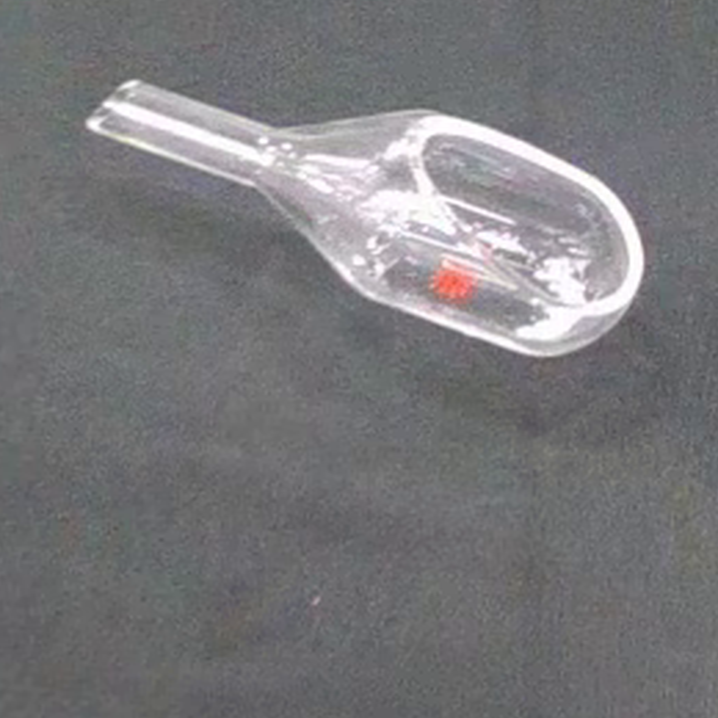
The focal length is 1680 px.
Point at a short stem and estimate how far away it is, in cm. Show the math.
Pixel: (186, 131)
Edges: (104, 102), (266, 157)
Span in the image = sqrt((266 - 104)^2 + (157 - 102)^2) = 171 px
Actual span ≈ 3.4 cm
Distance from the camera = focal length * actual span / span in the image = 1680 * 3.4 / 171 = 33.4 cm
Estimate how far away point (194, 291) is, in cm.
31.3
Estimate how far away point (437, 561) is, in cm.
28.5
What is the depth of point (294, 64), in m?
0.352
